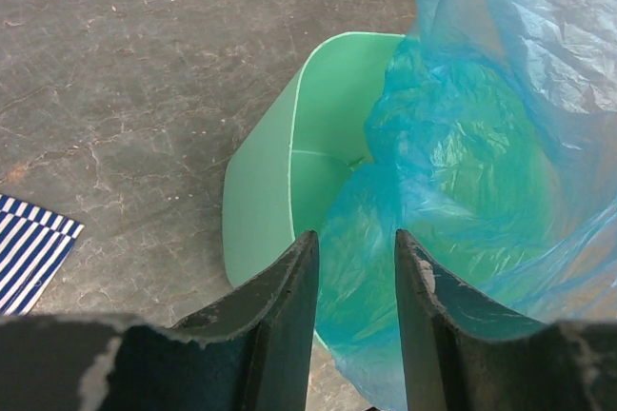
(1) The gripper tips — how far from the trash bin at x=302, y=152?
[A] 223 mm
[B] 368 mm
Solution: [B]
(2) Project the fingertip-to-striped cloth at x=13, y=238 vector onto the approach axis: how long is it?
[A] 209 mm
[B] 387 mm
[C] 113 mm
Solution: [C]
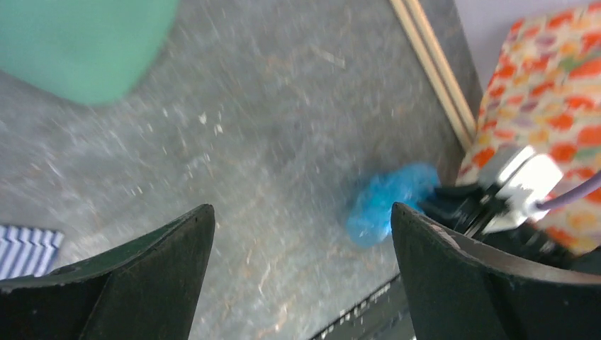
(3) The gripper tips — how far from the blue-and-white striped cloth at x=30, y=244?
[A] 330 mm
[B] 160 mm
Solution: [A]
